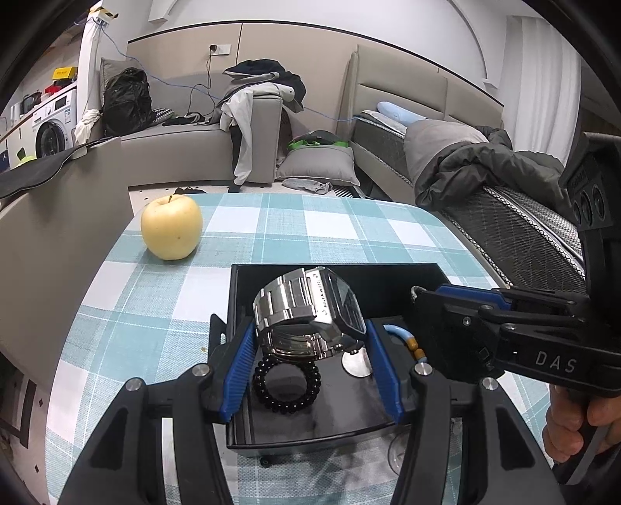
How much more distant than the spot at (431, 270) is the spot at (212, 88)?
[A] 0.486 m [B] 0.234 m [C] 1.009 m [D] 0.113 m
C
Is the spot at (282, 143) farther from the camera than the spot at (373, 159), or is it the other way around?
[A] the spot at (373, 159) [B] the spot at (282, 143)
B
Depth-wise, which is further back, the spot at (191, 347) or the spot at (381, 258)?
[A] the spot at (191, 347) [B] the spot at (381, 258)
B
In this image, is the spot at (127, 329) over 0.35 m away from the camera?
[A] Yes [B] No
B
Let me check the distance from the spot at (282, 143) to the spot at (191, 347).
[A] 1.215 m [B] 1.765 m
B
